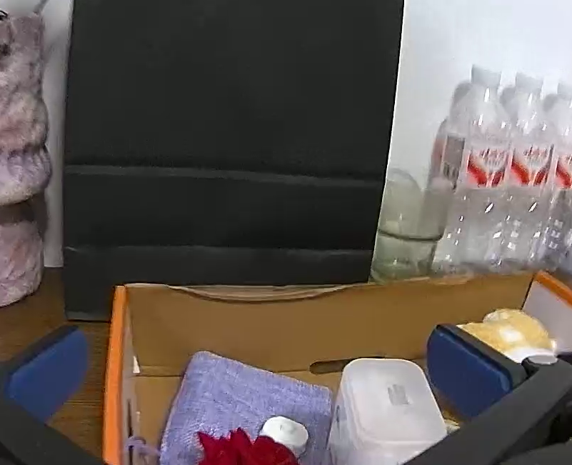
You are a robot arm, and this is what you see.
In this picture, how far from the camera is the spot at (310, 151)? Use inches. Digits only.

16.4

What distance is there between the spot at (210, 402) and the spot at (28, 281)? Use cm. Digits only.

22.6

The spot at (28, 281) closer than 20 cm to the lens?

No

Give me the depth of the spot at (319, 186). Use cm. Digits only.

42.8

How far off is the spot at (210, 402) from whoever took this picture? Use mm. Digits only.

309

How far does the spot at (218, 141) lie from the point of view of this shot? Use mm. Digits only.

403

